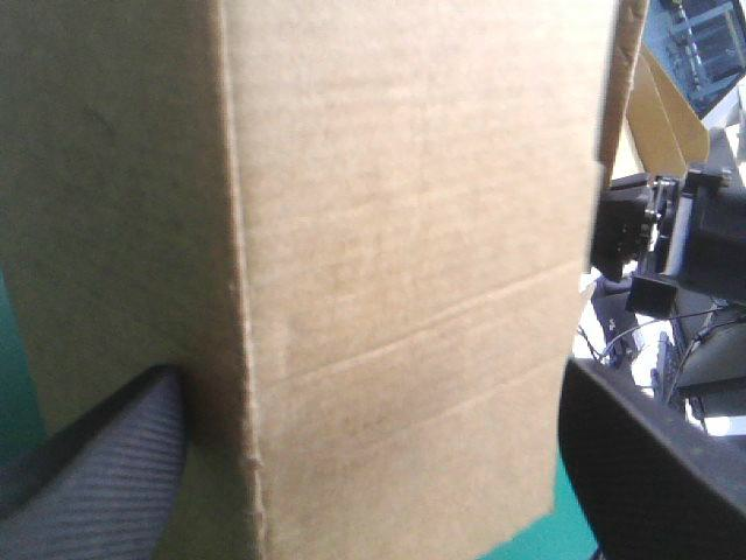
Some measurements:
am I lined up on the brown cut-board box seen at (319, 204) to within 2 centimeters
(Y/N)
Answer: N
Please tell me the depth of the brown cut-board box seen at (319, 204) as seen from the camera.
Answer: 10.8 centimeters
